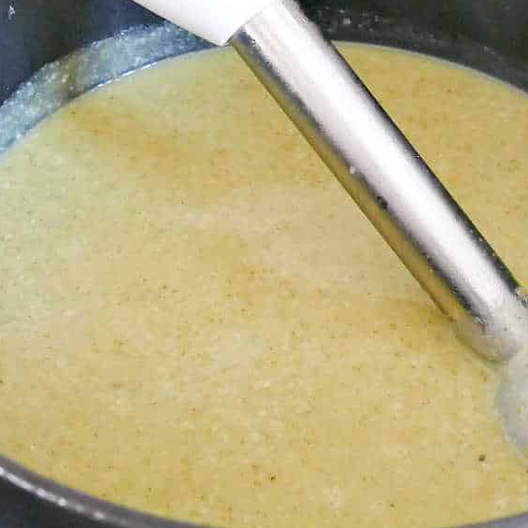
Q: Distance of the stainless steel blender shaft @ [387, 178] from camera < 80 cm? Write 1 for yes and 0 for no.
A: 1
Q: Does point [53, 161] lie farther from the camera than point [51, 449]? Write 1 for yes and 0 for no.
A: 1
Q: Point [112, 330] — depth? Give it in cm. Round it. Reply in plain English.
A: Point [112, 330] sits about 58 cm away.
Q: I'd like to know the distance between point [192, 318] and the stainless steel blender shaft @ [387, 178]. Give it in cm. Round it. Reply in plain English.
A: They're about 10 cm apart.
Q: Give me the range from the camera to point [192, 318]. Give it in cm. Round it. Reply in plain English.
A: Its depth is about 58 cm.
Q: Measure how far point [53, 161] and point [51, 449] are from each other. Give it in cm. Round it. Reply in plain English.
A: The distance is about 14 cm.
